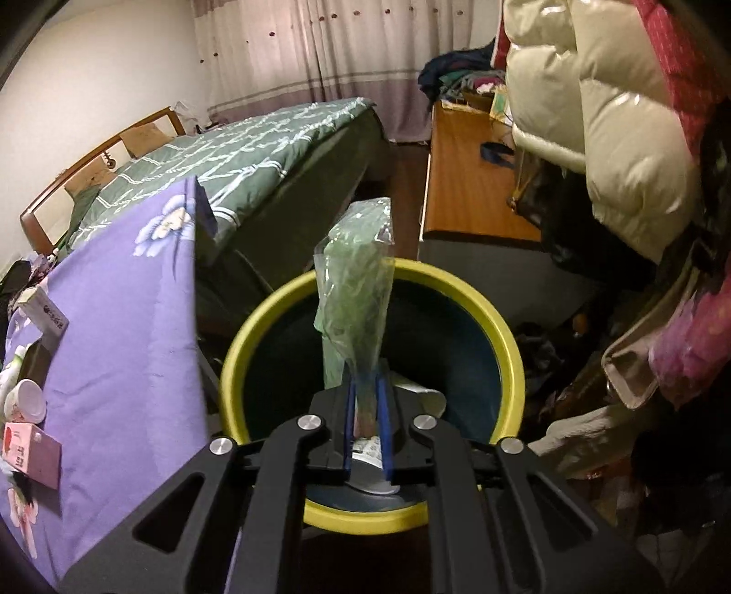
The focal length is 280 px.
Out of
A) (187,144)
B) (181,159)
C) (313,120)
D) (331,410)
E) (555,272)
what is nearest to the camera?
(331,410)

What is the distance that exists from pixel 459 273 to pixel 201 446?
0.530 m

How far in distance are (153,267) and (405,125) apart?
2.695m

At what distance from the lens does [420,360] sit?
0.304 meters

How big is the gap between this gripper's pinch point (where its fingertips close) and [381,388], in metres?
0.031

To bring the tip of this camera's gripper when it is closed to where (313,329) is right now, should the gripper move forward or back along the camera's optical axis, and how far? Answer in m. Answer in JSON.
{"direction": "forward", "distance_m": 0.152}

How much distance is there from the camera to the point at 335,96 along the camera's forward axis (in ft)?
7.352

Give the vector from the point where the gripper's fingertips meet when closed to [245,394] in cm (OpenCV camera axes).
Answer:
(-9.7, 4.1, 7.7)

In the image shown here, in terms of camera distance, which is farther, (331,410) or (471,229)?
(471,229)

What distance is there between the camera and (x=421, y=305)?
0.270m

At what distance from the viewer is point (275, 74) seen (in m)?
2.126

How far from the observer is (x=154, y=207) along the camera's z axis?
341mm

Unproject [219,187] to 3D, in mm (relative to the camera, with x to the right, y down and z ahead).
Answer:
(-467, -362, 779)

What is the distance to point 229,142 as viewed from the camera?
1379 millimetres

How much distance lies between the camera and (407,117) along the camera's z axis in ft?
7.325

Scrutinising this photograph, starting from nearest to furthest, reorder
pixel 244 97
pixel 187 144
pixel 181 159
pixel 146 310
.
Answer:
1. pixel 146 310
2. pixel 181 159
3. pixel 187 144
4. pixel 244 97

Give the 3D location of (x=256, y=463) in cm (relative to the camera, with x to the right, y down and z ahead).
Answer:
(-3.0, 4.6, 6.4)

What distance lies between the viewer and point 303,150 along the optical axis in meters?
0.942

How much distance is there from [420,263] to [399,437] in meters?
0.203

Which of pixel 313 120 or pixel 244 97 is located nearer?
pixel 313 120

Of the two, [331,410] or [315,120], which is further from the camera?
[315,120]

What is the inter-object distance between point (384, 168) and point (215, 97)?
2361 millimetres

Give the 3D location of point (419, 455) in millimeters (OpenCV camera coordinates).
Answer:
(16, 43, 68)

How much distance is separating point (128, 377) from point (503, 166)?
35.83 inches

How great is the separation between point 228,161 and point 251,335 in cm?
111.9

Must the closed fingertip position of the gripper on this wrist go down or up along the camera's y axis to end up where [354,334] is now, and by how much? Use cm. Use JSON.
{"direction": "up", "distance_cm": 2.3}

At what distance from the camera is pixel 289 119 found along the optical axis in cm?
144.1
